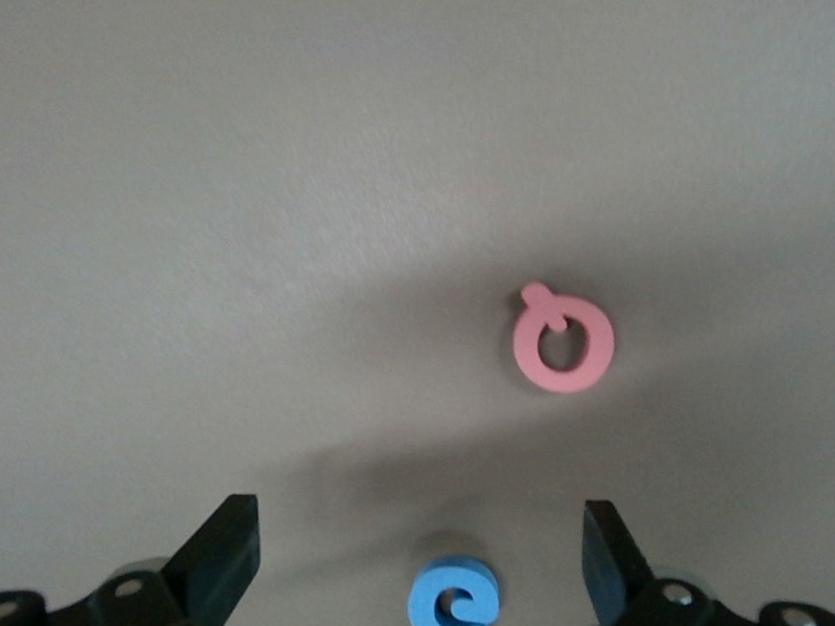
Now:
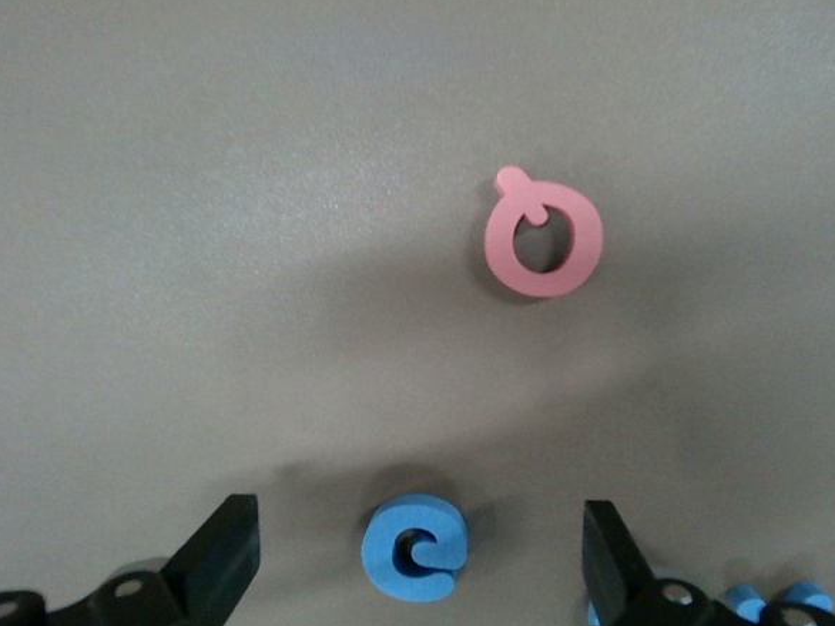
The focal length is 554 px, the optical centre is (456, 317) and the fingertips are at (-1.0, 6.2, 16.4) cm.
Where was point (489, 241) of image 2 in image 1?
[516, 345]
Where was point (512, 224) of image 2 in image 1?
[536, 332]
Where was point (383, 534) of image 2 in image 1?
[427, 592]
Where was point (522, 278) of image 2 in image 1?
[544, 375]
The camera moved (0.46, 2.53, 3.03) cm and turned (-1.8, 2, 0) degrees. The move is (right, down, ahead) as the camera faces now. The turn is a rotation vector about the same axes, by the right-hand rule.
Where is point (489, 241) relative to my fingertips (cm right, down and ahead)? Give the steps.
In image 1: (516, 345)
Lens distortion: small
Without the rotation = (516, 345) rotated by (1.8, -2, 0) degrees = (496, 328)
Disparity in y = 328 − 241 = 87 px
Pixels from centre = 328 − 317 = 11 px
Depth = (focal length × move down − pixels from centre × move ahead) ÷ disparity = (554 × 2.53 − 11 × 3.03) ÷ 87 = (1401.62 − 33.33) ÷ 87 = 1368.29 ÷ 87 = 15.7 cm
Right of the camera = (x − centre x) × depth ÷ focal length = (489 − 456) × 15.7 ÷ 554 = 0.9 cm
Down from the camera = (y − centre y) × depth ÷ focal length = (241 − 317) × 15.7 ÷ 554 = -2.2 cm
Offset = (right, down, depth) − fingertips = (0.9, -2.2, 15.7) − (-1.0, 6.2, 16.4) = (1.9, -8.4, -0.7) cm
Between the fingers? no
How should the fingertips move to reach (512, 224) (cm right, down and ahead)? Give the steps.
In image 1: (536, 332)
Lens distortion: small
Without the rotation = (536, 332) rotated by (1.8, -2, 0) degrees = (516, 315)
Disparity in y = 315 − 224 = 91 px
Pixels from centre = 315 − 317 = -2 px
Depth = (focal length × move down − pixels from centre × move ahead) ÷ disparity = (554 × 2.53 − (-2) × 3.03) ÷ 91 = (1401.62 − (-6.06)) ÷ 91 = 1407.68 ÷ 91 = 15.5 cm
Right of the camera = (x − centre x) × depth ÷ focal length = (512 − 456) × 15.5 ÷ 554 = 1.6 cm
Down from the camera = (y − centre y) × depth ÷ focal length = (224 − 317) × 15.5 ÷ 554 = -2.6 cm
Offset = (right, down, depth) − fingertips = (1.6, -2.6, 15.5) − (-1.0, 6.2, 16.4) = (2.6, -8.8, -0.9) cm
Between the fingers? no
